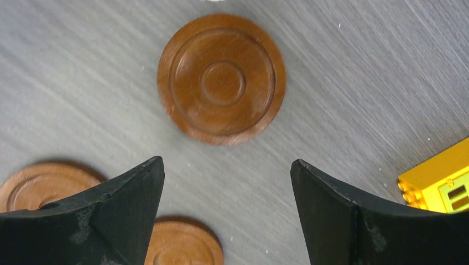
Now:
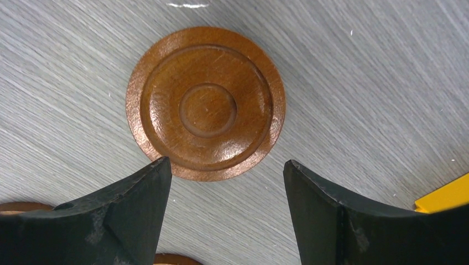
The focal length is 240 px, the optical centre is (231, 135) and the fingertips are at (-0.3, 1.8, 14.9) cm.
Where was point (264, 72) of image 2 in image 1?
[269, 54]
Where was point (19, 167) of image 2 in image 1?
[61, 128]
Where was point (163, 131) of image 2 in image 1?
[185, 99]
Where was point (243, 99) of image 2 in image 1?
[252, 75]
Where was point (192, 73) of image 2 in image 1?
[212, 51]
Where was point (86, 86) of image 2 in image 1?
[125, 60]
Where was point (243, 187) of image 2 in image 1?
[248, 155]
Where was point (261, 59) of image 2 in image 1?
[267, 42]
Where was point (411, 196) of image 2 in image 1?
[395, 171]
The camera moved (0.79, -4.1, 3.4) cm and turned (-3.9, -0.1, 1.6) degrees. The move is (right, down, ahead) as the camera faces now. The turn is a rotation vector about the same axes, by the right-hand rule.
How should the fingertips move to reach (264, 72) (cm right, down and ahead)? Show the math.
In image 1: (269, 54)
Lens distortion: small
With the camera's turn undone = (269, 54) rotated by (3.9, 0.1, -1.6) degrees = (268, 34)
Shift in y = 34 − 72 = -38 px
Pixels from centre = 34 − 135 = -101 px
Depth = (focal length × move down − pixels from centre × move ahead) / shift = (240 × (-4.1) − (-101) × 3.4) / (-38) = (-984 − (-343.4)) / (-38) = -640.6 / (-38) = 16.9 cm
Right of the camera = (x − centre x) × depth / focal length = (264 − 231) × 16.9 / 240 = 2.3 cm
Down from the camera = (y − centre y) × depth / focal length = (72 − 135) × 16.9 / 240 = -4.4 cm
From the fingertips = (right, down, depth) − fingertips = (2.3, -4.4, 16.9) − (-0.3, 1.8, 14.9) = (2.6, -6.2, 2.0) cm
Would the fingertips close on that exact spot? no
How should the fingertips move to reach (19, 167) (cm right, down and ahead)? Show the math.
In image 1: (61, 128)
Lens distortion: small
With the camera's turn undone = (61, 128) rotated by (3.9, 0.1, -1.6) degrees = (61, 116)
Shift in y = 116 − 167 = -51 px
Pixels from centre = 116 − 135 = -19 px
Depth = (focal length × move down − pixels from centre × move ahead) / shift = (240 × (-4.1) − (-19) × 3.4) / (-51) = (-984 − (-64.6)) / (-51) = -919.4 / (-51) = 18.0 cm
Right of the camera ≈ -16.2 cm
Down from the camera ≈ 2.4 cm
From the fingertips = (right, down, depth) − fingertips = (-16.2, 2.4, 18.0) − (-0.3, 1.8, 14.9) = (-15.9, 0.6, 3.1) cm
Would the fingertips close on that exact spot? no
